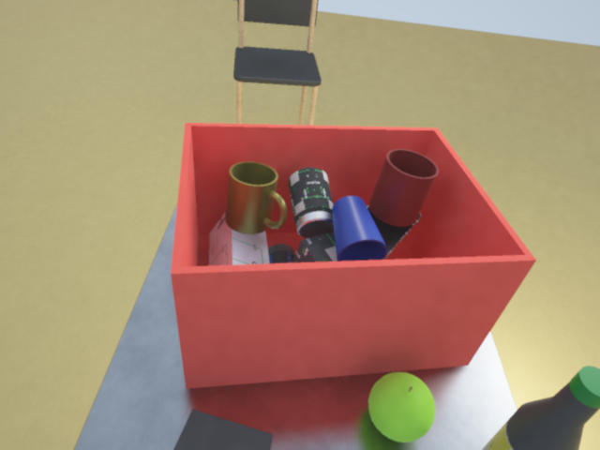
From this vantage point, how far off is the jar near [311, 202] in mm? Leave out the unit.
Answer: 625
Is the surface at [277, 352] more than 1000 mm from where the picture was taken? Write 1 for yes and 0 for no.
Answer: 0
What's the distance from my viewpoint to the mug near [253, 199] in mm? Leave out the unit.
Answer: 626
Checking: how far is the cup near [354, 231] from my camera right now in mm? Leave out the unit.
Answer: 562
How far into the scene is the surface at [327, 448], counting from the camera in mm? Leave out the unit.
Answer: 535
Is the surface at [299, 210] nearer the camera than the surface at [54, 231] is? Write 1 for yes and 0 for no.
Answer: 1
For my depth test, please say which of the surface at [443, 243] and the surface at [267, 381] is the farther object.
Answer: surface at [443, 243]
